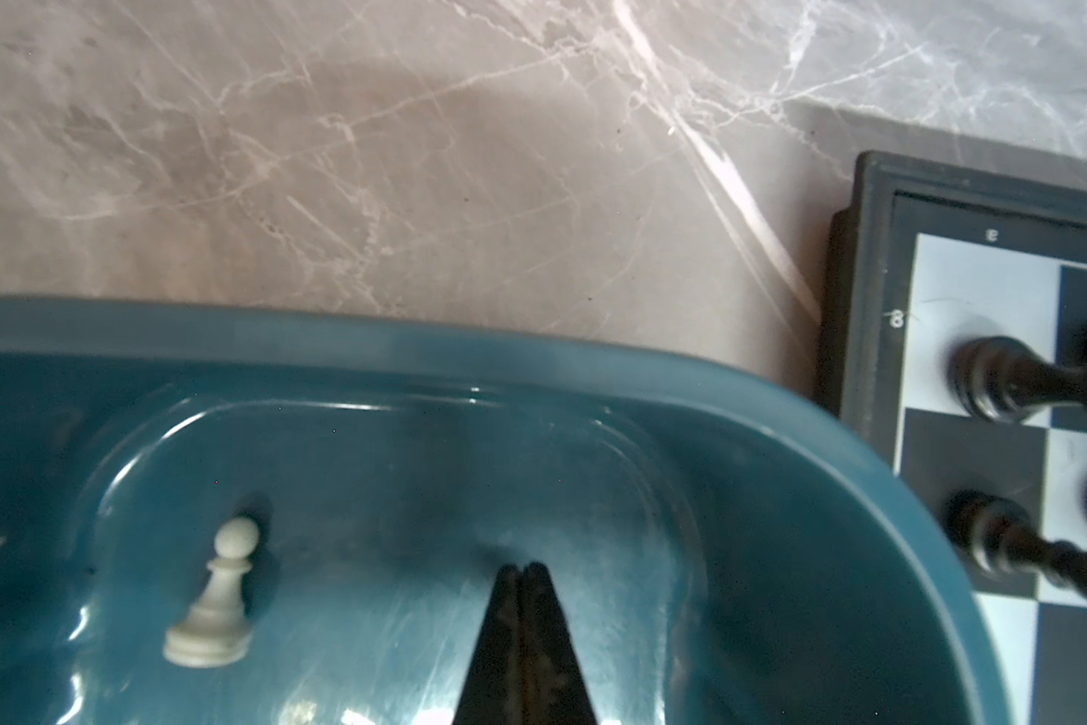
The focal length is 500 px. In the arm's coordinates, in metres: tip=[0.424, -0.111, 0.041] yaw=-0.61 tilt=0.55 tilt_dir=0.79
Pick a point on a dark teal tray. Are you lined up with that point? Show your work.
Dark teal tray: pixel (369, 333)
Where the gripper would land: (509, 550)
Offset right in the image ≈ -0.021 m
Offset up in the image ≈ 0.045 m
Image right, in the arm's axes = (cos(yaw), sin(yaw)) = (cos(-0.61), sin(-0.61)) = (0.820, -0.573)
Image up, in the arm's axes = (-sin(yaw), cos(yaw)) = (0.573, 0.820)
Move = offset right × image right + offset up × image up = -0.021 × (0.820, -0.573) + 0.045 × (0.573, 0.820) = (0.009, 0.049) m
Target = tip + move = (0.424, -0.111) + (0.009, 0.049) = (0.433, -0.062) m
Length of the move = √(0.009² + 0.049²) = 0.050 m
Lined up (within 0.02 m)? 0.050 ≥ 0.02, so no
